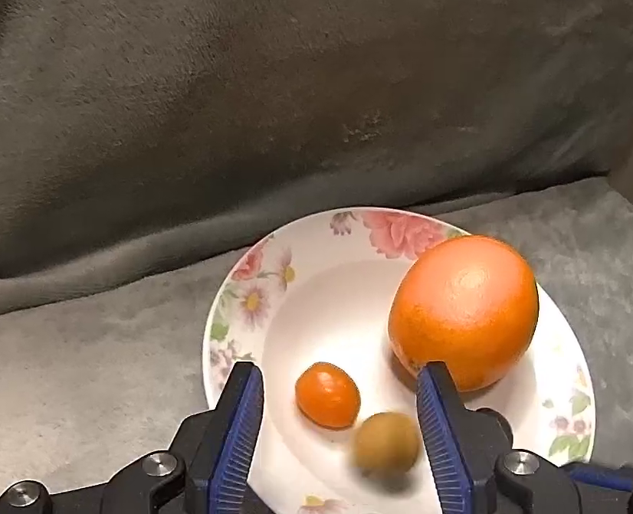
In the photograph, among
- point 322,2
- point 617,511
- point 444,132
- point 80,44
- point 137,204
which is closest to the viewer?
point 617,511

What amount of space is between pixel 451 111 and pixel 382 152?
47 mm

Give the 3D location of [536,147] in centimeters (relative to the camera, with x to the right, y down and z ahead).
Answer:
(16.0, -8.0, 31.2)

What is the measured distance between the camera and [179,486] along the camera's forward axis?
77mm

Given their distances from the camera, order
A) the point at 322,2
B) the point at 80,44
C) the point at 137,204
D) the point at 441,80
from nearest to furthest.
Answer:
the point at 80,44 → the point at 322,2 → the point at 137,204 → the point at 441,80

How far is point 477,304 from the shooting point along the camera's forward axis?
17.4 cm

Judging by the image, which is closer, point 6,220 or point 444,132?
point 6,220

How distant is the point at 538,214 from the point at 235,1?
0.27m

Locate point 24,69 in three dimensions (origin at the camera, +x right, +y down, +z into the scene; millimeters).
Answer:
(-105, -66, 135)

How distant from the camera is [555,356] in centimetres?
20.9

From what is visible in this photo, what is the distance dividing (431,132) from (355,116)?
5.8cm

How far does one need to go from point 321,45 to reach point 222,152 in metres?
0.06

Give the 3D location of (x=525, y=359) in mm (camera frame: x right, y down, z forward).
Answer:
(104, 52, 215)

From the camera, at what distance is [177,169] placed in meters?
0.20

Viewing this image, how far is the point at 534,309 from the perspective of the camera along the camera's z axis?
18.3 cm

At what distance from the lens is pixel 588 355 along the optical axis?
0.24 m

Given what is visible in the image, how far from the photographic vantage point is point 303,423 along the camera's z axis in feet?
0.60

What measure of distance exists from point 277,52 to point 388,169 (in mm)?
117

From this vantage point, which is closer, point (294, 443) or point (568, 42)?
point (294, 443)

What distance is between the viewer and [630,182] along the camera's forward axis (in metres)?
0.48

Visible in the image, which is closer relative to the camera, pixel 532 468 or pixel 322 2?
pixel 532 468

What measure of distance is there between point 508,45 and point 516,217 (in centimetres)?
13.1

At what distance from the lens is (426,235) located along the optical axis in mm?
245
